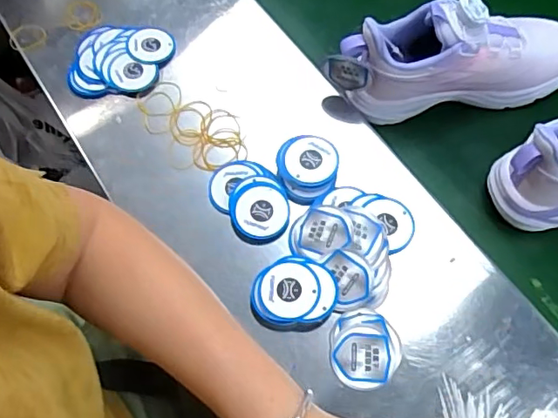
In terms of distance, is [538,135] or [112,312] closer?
[112,312]

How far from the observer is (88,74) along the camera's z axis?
0.527m

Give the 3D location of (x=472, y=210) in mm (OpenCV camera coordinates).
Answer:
(178, 1, 500)

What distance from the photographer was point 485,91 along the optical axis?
515 mm

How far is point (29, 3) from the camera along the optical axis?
574 mm

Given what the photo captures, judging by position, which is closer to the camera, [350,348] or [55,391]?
[55,391]

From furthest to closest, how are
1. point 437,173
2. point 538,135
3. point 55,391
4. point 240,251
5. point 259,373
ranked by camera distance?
point 437,173, point 240,251, point 538,135, point 259,373, point 55,391

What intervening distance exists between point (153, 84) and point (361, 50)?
0.668 ft

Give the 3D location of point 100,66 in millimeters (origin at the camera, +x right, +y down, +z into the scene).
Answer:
(-178, -142, 528)

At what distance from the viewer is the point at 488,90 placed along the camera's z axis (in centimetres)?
51.5

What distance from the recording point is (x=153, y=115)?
51.2cm

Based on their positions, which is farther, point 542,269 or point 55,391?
point 542,269

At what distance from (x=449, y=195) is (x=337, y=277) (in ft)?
0.490

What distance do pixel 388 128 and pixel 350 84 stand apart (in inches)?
2.63

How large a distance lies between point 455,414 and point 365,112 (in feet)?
0.907

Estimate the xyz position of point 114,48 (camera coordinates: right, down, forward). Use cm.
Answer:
(-16.6, -16.2, 53.6)

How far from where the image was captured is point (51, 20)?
56.0cm

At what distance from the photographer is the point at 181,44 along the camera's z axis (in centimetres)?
55.2

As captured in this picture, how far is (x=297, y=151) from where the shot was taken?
476 millimetres

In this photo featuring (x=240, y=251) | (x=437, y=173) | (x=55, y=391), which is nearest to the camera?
(x=55, y=391)

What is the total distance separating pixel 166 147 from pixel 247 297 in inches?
6.48

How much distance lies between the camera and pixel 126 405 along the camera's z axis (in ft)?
1.480

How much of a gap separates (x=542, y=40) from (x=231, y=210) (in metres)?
0.327
